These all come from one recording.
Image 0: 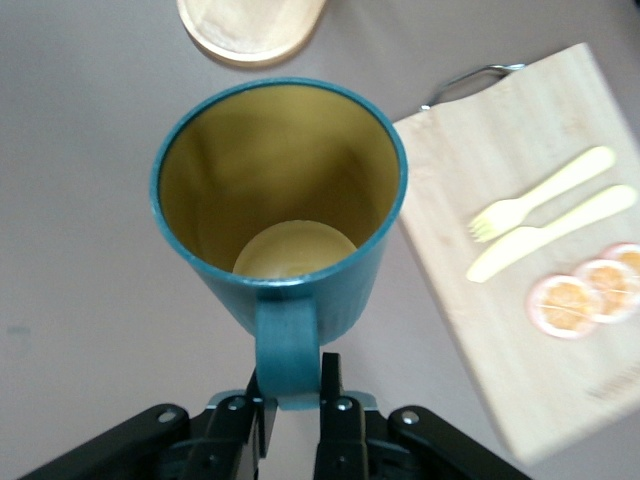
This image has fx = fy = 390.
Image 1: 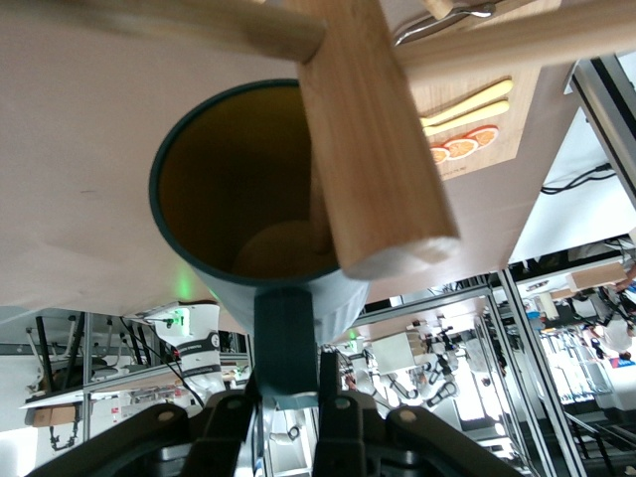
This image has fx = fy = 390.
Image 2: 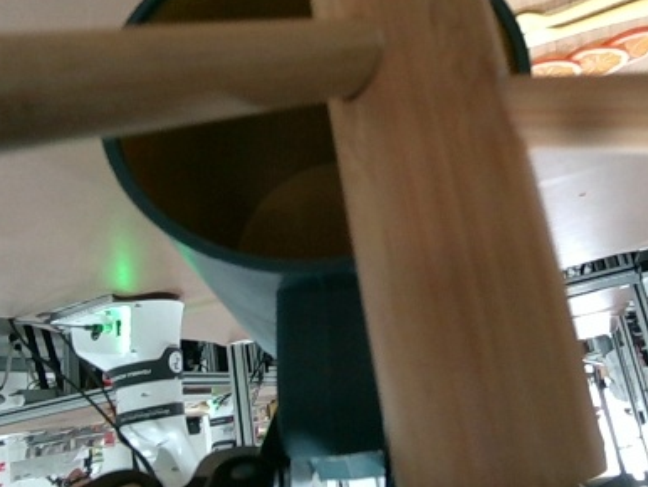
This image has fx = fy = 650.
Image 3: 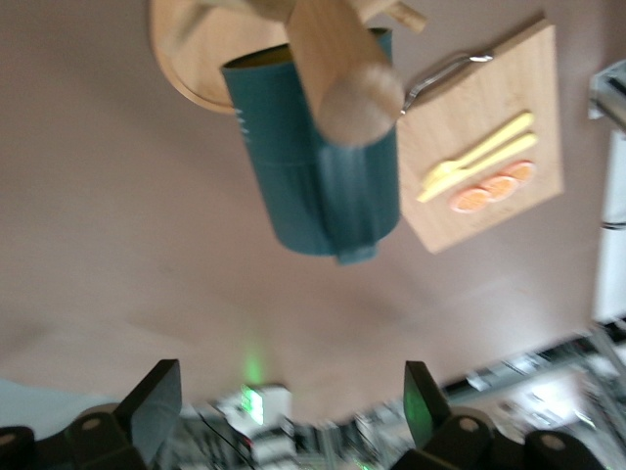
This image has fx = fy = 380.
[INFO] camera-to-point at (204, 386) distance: 103.3 centimeters
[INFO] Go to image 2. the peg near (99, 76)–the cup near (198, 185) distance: 10.4 centimeters
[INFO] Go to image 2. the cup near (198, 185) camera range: 16.0 centimeters
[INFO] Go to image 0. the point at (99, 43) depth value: 36.8 centimeters
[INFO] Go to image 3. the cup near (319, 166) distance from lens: 15.5 centimeters
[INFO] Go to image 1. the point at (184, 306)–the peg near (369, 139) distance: 115.0 centimeters
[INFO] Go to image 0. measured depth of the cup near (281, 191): 18.1 centimeters
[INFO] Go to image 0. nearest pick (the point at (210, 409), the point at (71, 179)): the point at (210, 409)
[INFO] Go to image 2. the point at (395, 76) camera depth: 7.6 centimeters
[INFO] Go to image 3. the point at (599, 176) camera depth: 64.8 centimeters
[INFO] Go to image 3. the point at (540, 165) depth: 57.2 centimeters
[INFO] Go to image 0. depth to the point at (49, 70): 36.3 centimeters
